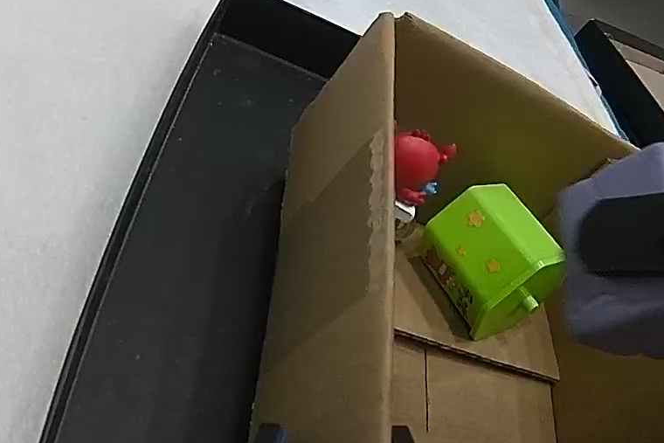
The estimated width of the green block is 2 in.
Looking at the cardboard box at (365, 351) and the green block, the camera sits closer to the cardboard box.
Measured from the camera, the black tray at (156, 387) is 9 in away.
